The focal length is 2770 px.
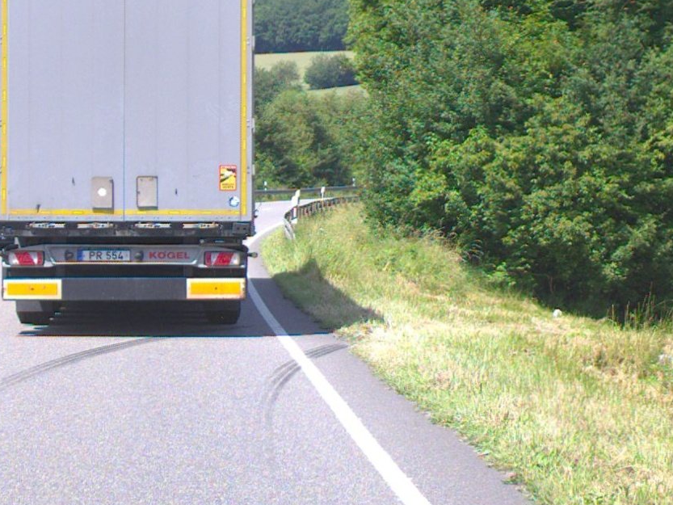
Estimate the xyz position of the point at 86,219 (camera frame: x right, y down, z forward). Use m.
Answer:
(-2.36, -0.31, 26.04)

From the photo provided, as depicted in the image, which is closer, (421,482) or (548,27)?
(421,482)

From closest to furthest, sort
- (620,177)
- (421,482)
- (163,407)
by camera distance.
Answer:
1. (421,482)
2. (163,407)
3. (620,177)

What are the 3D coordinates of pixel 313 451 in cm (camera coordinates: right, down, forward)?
(-13, 110, 1550)

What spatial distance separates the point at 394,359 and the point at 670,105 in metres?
29.7

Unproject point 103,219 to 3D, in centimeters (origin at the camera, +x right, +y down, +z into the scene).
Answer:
(-219, -31, 2603)

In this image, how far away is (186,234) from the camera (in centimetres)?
2954

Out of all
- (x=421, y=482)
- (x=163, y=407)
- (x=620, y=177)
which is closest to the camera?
(x=421, y=482)

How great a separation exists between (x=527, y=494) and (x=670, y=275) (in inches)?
1594

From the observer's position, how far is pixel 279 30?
1014 inches

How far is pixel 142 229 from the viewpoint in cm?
2608

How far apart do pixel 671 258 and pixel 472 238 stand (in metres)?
4.02

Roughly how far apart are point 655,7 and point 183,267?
26.5 m

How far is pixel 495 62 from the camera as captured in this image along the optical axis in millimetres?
52946

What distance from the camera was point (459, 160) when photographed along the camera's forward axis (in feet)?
176

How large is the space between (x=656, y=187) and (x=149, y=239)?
24127 millimetres

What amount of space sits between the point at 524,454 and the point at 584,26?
39.6m

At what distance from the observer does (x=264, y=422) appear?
685 inches

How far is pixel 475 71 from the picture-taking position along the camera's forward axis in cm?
5378

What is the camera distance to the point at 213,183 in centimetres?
2608

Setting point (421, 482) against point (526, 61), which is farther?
point (526, 61)

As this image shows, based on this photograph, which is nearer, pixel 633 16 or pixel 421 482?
pixel 421 482

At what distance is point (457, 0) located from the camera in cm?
5675
